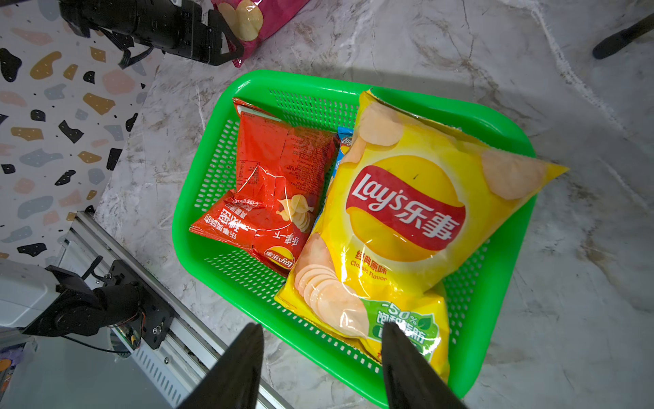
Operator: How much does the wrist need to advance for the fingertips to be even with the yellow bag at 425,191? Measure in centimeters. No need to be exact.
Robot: Moving straight along its axis, the tool tip reaches the level of the yellow bag at 425,191 after 9 centimeters.
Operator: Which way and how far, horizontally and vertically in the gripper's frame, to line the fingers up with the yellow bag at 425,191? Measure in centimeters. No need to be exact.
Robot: Aligning the claw with the yellow bag at 425,191 in the end effector's frame takes 7 centimeters right and 2 centimeters up.
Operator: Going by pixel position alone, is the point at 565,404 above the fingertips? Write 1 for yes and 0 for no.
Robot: 0.
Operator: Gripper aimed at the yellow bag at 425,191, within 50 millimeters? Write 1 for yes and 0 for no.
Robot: 0
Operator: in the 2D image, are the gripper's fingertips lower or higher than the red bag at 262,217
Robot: In the 2D image, the gripper's fingertips appear lower than the red bag at 262,217.
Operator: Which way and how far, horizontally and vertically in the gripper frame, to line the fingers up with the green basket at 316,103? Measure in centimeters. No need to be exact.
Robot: To center the green basket at 316,103 on the tool axis, the gripper moves 1 centimeter left and 6 centimeters up.
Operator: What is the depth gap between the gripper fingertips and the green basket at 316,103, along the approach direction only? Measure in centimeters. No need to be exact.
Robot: Measured along the approach axis, the fingertips are short of the green basket at 316,103 by 26 centimeters.
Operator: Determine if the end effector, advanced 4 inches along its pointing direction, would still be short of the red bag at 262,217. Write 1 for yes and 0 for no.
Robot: 1
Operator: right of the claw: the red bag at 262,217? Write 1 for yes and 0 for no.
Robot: 0
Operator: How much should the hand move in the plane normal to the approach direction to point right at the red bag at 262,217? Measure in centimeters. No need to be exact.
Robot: The in-plane displacement from the gripper axis to the red bag at 262,217 amounts to 8 centimeters left and 6 centimeters down.
